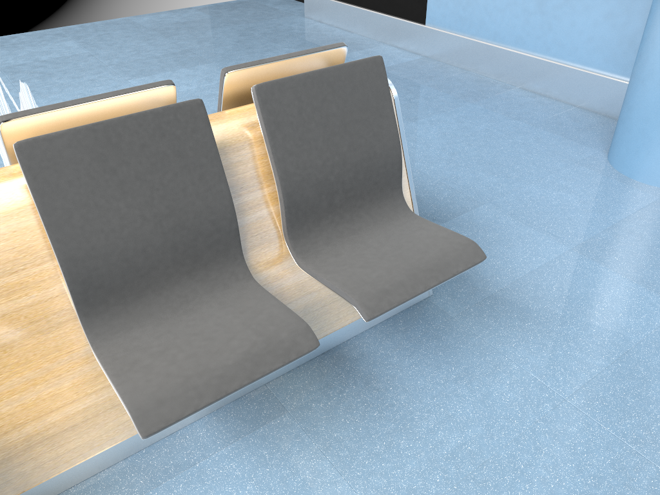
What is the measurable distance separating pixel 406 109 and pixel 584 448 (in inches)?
106

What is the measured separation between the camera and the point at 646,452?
5.46 ft

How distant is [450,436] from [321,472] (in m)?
0.41

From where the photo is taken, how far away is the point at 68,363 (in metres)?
1.54

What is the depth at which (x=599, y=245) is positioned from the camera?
254 centimetres

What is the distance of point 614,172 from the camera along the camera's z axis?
3.10 meters

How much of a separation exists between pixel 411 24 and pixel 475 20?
2.25ft

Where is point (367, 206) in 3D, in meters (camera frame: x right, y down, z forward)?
(0.13, -0.14, 1.98)

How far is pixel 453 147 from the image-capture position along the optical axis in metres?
3.38

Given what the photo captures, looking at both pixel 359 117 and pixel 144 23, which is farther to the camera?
pixel 144 23

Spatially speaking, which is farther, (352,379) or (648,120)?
(648,120)

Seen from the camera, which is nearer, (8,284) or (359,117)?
(8,284)

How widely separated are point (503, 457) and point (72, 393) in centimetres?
123

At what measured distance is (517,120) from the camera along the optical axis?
146 inches

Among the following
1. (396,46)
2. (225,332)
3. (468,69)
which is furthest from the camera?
(396,46)

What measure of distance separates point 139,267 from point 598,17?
11.0 ft

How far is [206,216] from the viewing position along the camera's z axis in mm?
1624

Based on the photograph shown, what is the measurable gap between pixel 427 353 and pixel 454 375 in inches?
5.1

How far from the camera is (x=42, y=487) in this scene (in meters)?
1.55

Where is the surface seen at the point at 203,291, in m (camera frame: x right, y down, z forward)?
(-0.37, 0.13, 1.67)

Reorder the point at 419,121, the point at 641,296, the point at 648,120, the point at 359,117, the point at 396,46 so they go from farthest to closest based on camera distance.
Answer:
1. the point at 396,46
2. the point at 419,121
3. the point at 648,120
4. the point at 641,296
5. the point at 359,117

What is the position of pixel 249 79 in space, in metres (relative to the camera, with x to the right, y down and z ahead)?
(-0.26, -0.55, 1.86)

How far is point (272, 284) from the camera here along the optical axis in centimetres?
186
